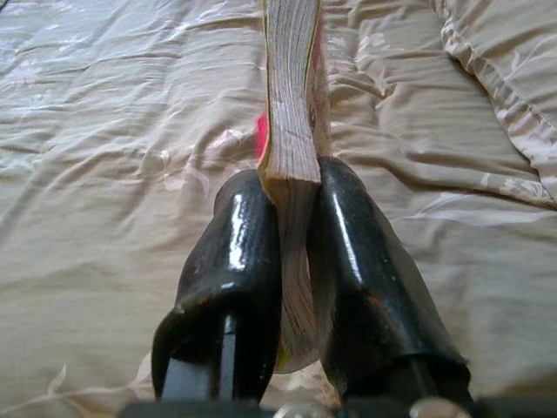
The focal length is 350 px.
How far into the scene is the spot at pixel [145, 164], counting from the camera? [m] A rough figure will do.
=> 0.39
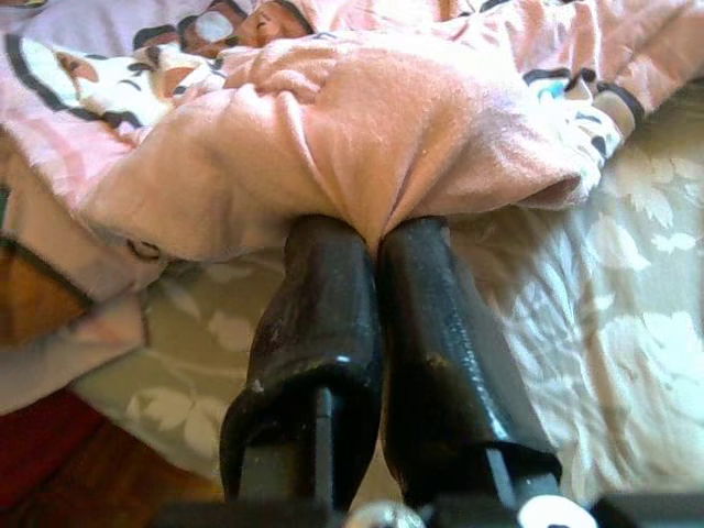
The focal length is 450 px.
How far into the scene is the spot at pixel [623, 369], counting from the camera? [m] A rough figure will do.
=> 0.31
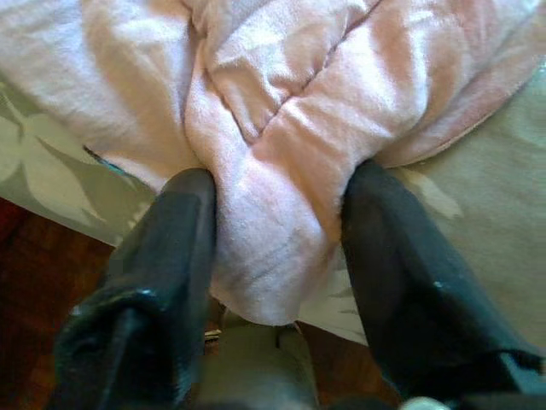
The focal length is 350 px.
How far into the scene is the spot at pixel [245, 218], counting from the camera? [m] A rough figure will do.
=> 0.09
